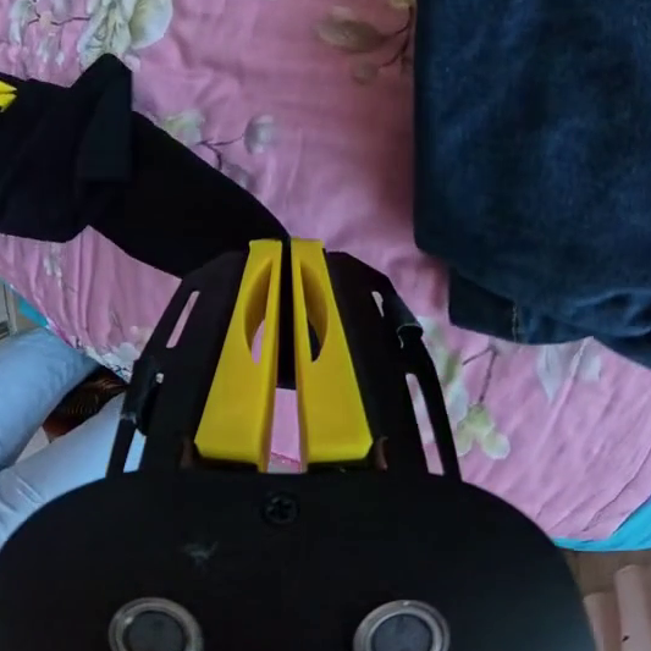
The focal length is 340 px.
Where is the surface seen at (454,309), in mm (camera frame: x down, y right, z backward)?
(-8, 90, -233)

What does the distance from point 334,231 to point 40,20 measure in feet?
1.610

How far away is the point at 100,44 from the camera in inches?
8.73

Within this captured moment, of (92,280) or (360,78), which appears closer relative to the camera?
(360,78)

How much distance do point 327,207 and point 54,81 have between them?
1.239 ft

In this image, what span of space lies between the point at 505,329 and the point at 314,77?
0.708 ft

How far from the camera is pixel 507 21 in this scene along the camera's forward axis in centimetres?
9.6

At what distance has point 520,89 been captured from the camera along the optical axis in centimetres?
11.6

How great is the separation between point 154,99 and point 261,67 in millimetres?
111

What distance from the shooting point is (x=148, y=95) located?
0.762 feet

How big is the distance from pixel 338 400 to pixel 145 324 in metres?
0.321

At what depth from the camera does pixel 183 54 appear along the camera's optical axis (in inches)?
8.30

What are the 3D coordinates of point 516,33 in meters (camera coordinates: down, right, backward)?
(-0.117, 0.089, -0.099)

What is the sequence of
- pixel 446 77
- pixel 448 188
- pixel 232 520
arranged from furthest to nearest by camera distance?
pixel 448 188 → pixel 446 77 → pixel 232 520

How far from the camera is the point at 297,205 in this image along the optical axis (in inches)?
9.54

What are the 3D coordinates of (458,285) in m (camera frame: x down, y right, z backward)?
(-0.023, 0.088, -0.218)

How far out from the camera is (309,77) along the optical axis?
0.201 m

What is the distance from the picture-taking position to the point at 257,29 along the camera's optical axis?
0.628 feet

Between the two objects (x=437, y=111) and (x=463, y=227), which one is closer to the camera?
(x=437, y=111)

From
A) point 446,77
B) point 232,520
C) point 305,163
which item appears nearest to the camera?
point 232,520

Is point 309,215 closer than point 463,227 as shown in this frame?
No

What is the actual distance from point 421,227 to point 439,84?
83 millimetres

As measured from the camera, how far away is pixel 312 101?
20.9 cm
